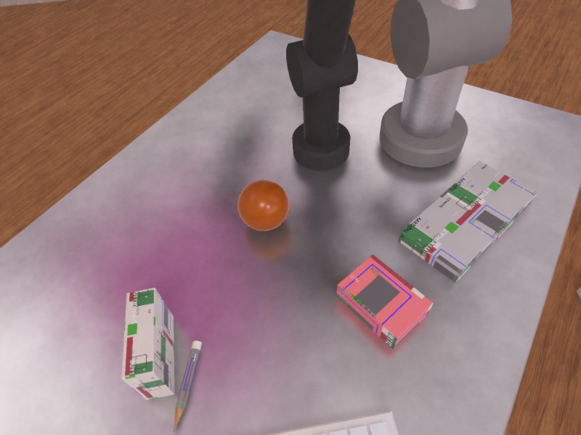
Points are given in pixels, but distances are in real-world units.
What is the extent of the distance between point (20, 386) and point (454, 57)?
60.8 cm

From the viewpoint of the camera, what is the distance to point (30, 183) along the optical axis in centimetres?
192.3

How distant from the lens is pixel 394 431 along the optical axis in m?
0.390

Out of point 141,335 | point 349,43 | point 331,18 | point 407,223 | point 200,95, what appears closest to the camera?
point 141,335

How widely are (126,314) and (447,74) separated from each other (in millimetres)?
464

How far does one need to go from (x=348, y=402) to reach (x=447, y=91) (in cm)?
39.6

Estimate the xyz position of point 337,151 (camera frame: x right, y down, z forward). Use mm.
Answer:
(67, -94, 600)

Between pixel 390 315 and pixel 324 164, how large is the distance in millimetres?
251

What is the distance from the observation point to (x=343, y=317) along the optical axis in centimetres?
47.8

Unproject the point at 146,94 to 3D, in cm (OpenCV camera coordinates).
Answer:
(-79.5, -67.9, 230.8)

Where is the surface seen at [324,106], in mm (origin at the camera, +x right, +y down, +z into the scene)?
(45, -147, 551)

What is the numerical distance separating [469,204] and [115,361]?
0.467m

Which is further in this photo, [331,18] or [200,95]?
[200,95]

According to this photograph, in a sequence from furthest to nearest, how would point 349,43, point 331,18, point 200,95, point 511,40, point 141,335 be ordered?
point 511,40 → point 200,95 → point 349,43 → point 331,18 → point 141,335

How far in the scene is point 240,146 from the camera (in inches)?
26.32

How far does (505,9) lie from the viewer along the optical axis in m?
0.473

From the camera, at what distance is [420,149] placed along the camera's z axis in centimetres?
59.1

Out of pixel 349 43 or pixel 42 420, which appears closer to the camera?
pixel 42 420

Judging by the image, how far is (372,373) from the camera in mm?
438

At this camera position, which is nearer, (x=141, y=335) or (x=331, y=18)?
(x=141, y=335)

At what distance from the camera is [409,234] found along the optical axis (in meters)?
0.517

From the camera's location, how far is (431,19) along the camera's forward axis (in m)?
0.459

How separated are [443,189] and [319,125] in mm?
195
